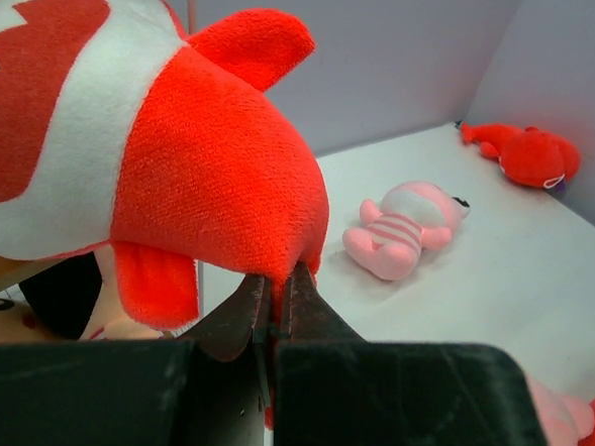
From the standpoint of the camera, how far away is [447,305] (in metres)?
0.506

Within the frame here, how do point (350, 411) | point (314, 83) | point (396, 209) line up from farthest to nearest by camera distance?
point (314, 83)
point (396, 209)
point (350, 411)

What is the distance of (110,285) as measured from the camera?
0.993 ft

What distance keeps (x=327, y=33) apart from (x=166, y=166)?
50.2cm

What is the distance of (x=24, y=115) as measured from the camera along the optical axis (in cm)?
10.9

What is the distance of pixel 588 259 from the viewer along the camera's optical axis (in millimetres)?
606

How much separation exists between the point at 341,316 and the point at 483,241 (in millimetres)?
277

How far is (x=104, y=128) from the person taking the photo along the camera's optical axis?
11.5cm

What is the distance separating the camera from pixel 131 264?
0.131 meters

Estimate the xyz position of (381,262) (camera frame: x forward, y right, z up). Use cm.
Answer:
(48.8, 10.4, -4.9)

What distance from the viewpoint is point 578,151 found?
2.230ft

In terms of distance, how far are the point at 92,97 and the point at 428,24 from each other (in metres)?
0.657

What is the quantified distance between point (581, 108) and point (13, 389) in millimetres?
864

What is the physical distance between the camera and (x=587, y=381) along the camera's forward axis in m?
0.455

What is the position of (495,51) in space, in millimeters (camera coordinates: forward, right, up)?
(776, 393, 339)

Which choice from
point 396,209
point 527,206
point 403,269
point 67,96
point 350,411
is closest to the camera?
point 350,411

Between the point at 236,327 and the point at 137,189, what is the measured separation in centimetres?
6.1

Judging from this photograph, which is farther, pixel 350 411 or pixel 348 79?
pixel 348 79

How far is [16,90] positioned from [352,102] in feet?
1.984

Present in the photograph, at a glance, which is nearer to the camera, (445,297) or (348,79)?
(445,297)

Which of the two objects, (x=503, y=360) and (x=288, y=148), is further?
(x=288, y=148)

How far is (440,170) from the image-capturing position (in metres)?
0.723

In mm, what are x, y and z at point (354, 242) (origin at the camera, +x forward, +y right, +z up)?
(498, 71, -25)
